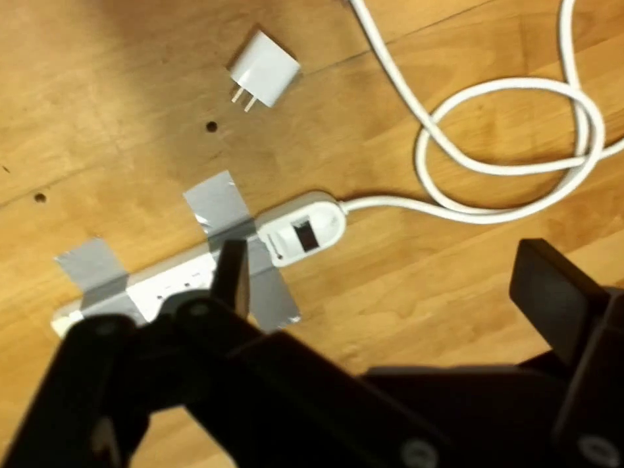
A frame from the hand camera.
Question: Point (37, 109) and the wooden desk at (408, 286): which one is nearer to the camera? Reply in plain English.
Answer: Between point (37, 109) and the wooden desk at (408, 286), the one that comes first in depth is point (37, 109).

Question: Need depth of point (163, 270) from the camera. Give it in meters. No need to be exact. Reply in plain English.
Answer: The range from the camera to point (163, 270) is 0.44 meters.

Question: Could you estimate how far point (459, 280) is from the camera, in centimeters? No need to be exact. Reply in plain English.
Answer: The depth of point (459, 280) is 55 centimeters.

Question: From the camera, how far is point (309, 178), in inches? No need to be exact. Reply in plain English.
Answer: Point (309, 178) lies at roughly 18 inches from the camera.

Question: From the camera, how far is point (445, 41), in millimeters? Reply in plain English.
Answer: The camera sees point (445, 41) at a depth of 420 millimeters.

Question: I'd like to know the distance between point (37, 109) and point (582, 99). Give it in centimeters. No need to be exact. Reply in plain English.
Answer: distance from point (37, 109) to point (582, 99) is roughly 48 centimeters

